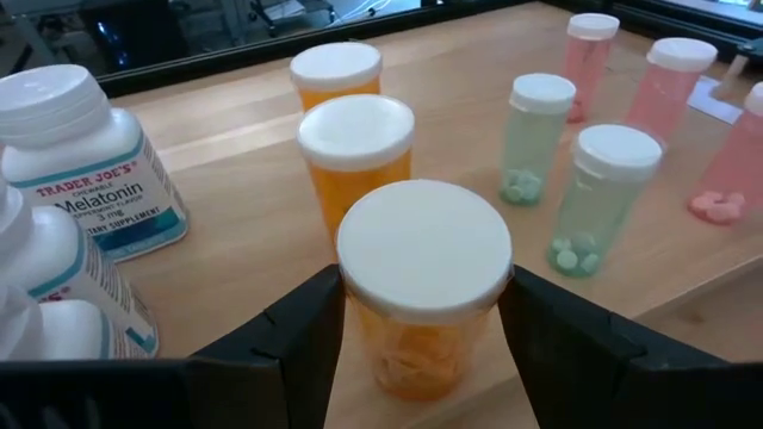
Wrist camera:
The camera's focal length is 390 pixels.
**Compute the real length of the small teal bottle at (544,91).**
6.5 cm.

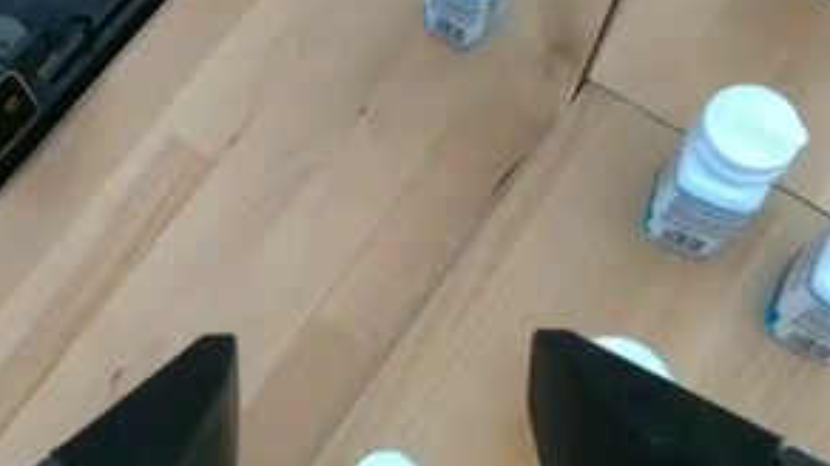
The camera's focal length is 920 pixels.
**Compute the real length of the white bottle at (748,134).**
8.4 cm.

